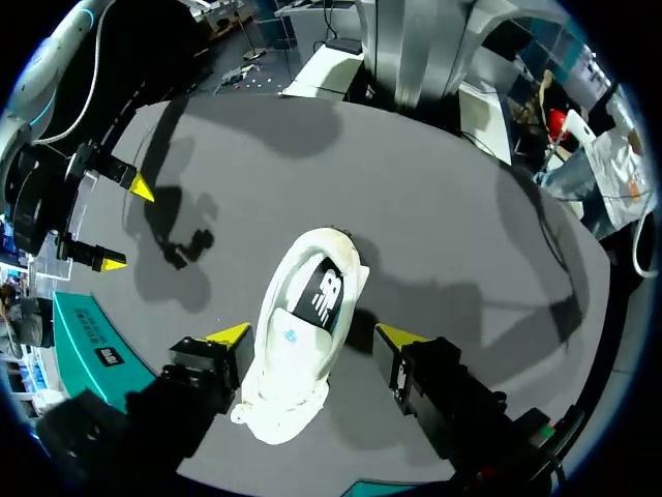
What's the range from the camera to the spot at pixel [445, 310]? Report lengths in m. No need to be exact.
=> Its depth is about 0.25 meters.
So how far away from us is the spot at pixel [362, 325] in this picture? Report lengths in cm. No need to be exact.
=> Approximately 26 centimeters.
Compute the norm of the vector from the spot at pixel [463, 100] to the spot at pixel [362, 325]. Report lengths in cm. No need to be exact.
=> I get 85 centimeters.
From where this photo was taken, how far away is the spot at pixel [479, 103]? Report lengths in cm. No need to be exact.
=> Somewhere near 54 centimeters.
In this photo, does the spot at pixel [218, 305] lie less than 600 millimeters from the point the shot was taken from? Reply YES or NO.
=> YES
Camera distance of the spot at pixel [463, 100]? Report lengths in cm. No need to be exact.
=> Depth: 55 centimeters.
